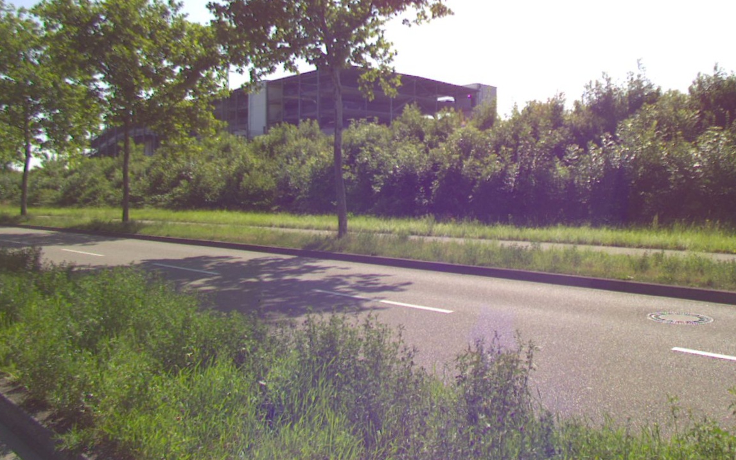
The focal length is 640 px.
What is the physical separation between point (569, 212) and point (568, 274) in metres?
15.1

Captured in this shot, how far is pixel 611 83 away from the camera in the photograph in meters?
28.9

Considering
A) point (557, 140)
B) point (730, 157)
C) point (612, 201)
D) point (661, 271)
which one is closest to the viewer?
point (661, 271)

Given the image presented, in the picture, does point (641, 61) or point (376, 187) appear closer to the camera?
point (641, 61)

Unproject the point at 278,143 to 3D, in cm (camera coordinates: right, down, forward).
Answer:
(-666, -644, 4948)

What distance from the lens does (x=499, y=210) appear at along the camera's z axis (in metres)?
26.5

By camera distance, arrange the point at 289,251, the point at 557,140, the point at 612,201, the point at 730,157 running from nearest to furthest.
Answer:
the point at 289,251
the point at 730,157
the point at 612,201
the point at 557,140

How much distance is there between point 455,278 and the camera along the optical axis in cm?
1111

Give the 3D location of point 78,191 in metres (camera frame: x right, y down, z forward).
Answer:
(-28.13, -3.83, 66.69)

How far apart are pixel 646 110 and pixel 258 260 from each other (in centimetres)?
1805

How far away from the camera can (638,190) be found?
22699 mm

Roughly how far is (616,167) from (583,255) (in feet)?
39.2

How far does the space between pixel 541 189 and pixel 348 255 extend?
39.8 feet

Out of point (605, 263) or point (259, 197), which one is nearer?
point (605, 263)

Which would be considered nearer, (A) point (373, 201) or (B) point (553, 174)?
(B) point (553, 174)

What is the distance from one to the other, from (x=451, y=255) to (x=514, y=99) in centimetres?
1981

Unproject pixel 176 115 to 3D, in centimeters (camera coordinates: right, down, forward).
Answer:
(-846, -507, 2970)

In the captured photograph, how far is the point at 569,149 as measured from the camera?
81.5 ft

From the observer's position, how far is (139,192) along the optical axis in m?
57.6

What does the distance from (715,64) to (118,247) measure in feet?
77.6

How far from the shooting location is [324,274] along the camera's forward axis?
12.1m

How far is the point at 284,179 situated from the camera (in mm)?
41111

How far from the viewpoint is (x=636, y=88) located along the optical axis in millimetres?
28865
